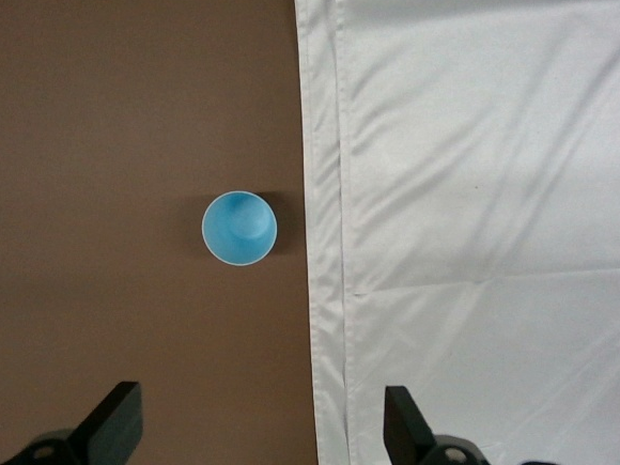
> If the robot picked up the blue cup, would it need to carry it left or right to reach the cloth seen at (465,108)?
right
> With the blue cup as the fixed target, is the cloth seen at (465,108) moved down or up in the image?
down
